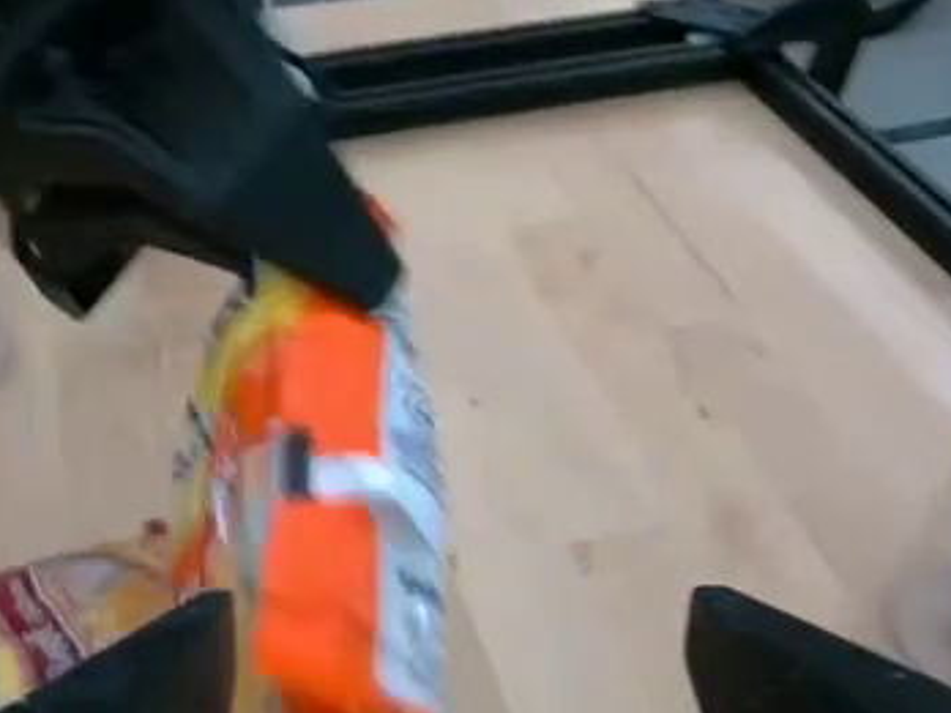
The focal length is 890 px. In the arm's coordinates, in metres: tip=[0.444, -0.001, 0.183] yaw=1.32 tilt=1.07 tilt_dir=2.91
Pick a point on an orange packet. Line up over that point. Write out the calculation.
Orange packet: pixel (326, 566)
Going straight down, the gripper lands at: (454, 709)
Error right in the image ≈ -0.018 m
Error up in the image ≈ 0.018 m
Image right, in the arm's axes = (cos(yaw), sin(yaw)) = (cos(1.32), sin(1.32)) = (0.248, 0.969)
Image up, in the arm's axes = (-sin(yaw), cos(yaw)) = (-0.969, 0.248)
Move = error right × image right + error up × image up = -0.018 × (0.248, 0.969) + 0.018 × (-0.969, 0.248) = (-0.022, -0.013) m
Target = tip + move = (0.444, -0.001) + (-0.022, -0.013) = (0.422, -0.014) m
Distance to move = √((-0.022)² + (-0.013)²) = 0.026 m
Lined up before moving (within 0.02 m)? 0.026 ≥ 0.02, so no
